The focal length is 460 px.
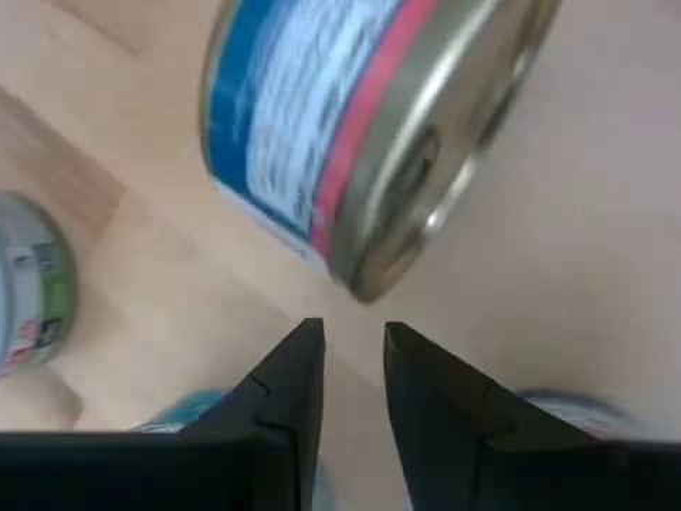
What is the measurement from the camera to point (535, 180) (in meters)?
0.141

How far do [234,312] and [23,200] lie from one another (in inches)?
4.41

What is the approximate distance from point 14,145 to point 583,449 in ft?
0.773

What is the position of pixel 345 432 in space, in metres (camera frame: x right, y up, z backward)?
(0.002, -0.064, -0.166)

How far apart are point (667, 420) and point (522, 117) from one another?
3.92 inches

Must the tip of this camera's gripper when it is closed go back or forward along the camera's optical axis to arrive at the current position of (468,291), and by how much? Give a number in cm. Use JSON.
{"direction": "forward", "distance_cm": 4.0}

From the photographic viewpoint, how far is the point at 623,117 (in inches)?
5.26

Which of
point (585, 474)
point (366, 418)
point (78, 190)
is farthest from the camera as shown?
point (78, 190)

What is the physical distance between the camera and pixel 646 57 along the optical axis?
0.429 feet

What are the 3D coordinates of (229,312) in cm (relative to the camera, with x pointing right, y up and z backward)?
(-4.3, -2.2, -17.3)

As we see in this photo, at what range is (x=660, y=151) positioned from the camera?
132 mm

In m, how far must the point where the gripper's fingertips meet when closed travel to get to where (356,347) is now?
0.053

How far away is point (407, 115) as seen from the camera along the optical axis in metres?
0.073

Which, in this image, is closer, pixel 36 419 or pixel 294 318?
pixel 294 318

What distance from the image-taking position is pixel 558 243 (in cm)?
14.1

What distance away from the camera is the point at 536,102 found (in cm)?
13.9

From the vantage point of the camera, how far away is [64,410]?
0.200 m

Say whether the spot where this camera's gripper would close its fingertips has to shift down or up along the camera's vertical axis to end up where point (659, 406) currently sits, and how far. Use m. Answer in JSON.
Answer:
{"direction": "down", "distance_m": 0.026}

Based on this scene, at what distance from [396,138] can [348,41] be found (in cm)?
1.7

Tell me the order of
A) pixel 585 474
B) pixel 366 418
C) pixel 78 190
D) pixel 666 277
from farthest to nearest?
pixel 78 190 → pixel 366 418 → pixel 666 277 → pixel 585 474

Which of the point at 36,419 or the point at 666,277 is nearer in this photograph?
the point at 666,277

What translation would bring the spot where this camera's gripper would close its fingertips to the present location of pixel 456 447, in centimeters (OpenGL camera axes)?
(1.2, -0.9, 4.3)

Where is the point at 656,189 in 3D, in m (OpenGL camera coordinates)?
(0.089, 0.019, -0.133)

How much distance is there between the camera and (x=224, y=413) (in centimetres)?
6.1

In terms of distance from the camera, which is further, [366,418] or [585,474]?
[366,418]

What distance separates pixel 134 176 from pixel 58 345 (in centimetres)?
8.4
